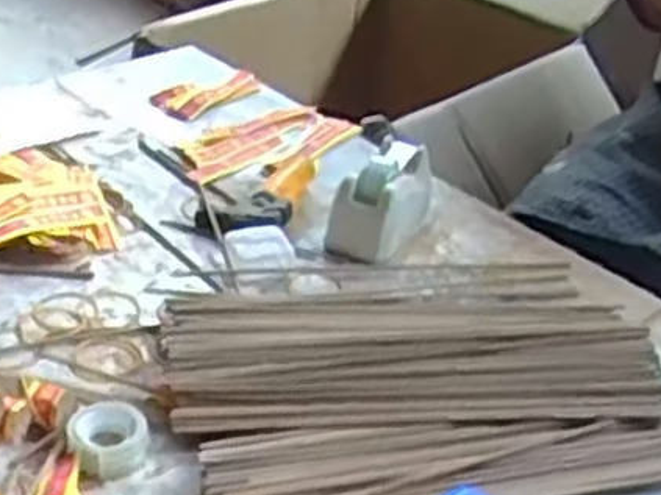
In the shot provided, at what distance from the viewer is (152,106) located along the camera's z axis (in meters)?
1.04

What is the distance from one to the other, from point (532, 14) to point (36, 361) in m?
0.91

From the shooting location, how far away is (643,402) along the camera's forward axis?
28.07 inches

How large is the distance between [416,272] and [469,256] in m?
0.06

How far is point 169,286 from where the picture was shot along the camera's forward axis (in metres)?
0.80

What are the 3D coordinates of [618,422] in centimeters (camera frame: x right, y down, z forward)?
(18.1, 11.0, 70.4)

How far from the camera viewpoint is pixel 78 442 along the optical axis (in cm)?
63.4

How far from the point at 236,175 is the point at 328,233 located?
0.13 meters

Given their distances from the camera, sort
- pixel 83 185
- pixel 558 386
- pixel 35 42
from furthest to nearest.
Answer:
pixel 35 42 → pixel 83 185 → pixel 558 386

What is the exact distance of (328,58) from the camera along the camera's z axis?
4.955 feet

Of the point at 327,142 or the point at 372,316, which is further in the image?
the point at 327,142

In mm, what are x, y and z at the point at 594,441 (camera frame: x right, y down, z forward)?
(164, 120, 693)

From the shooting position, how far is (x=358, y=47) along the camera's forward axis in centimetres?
153.2

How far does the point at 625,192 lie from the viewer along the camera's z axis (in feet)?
3.23

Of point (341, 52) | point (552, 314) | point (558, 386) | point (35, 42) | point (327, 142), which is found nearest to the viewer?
point (558, 386)

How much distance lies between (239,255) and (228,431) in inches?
7.13

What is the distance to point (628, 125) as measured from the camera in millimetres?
1076

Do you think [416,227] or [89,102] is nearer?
[416,227]

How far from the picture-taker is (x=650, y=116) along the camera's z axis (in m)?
1.08

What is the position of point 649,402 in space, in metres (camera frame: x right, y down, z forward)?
(0.203, 0.099, 0.713)

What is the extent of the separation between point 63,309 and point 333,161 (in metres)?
0.32

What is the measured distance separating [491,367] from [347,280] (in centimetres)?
16.3

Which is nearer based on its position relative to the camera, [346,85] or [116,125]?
[116,125]
